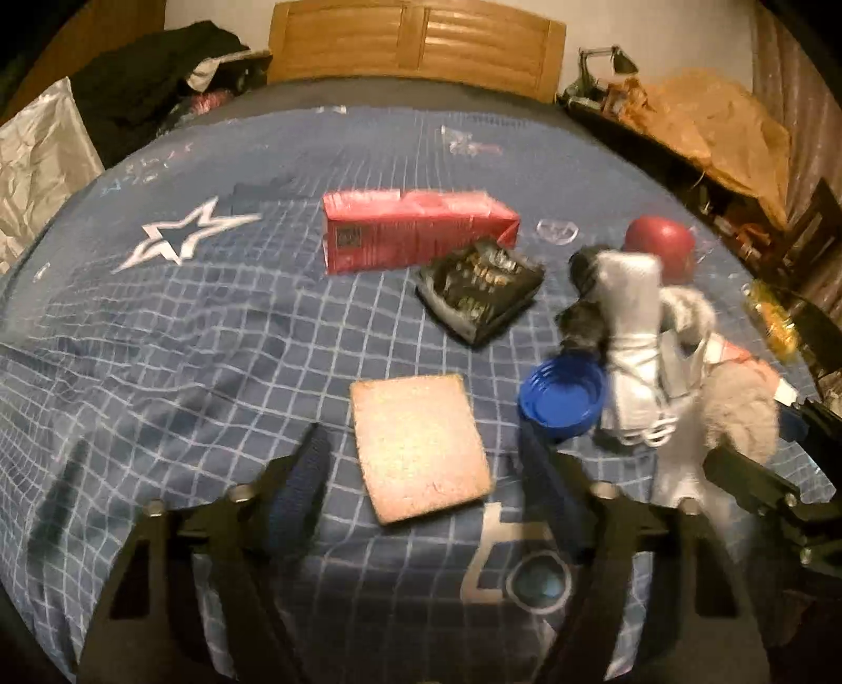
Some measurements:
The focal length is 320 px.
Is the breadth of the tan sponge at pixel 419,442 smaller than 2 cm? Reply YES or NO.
NO
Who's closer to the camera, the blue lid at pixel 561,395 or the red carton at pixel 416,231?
The blue lid, it seems.
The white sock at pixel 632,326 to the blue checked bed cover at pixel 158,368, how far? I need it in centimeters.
Around 21.1 cm, point to point.
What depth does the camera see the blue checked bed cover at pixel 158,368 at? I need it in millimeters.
I'd say 116 mm.
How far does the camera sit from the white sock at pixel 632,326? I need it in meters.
Looks like 0.111 m.
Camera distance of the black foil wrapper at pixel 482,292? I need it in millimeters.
Roughly 157 mm from the viewpoint.
